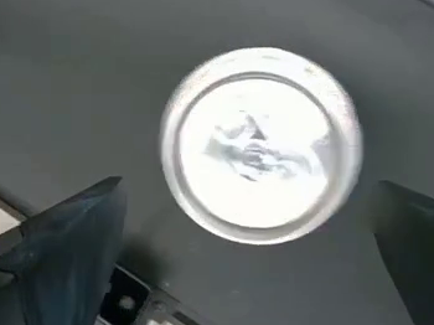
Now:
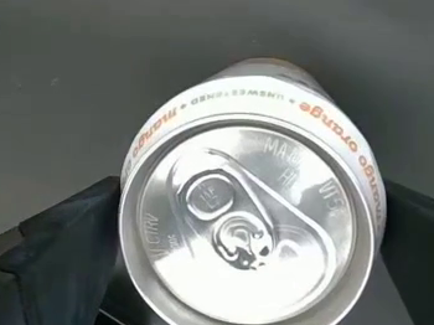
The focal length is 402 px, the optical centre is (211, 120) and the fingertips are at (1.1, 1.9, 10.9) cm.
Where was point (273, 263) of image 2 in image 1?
[276, 179]
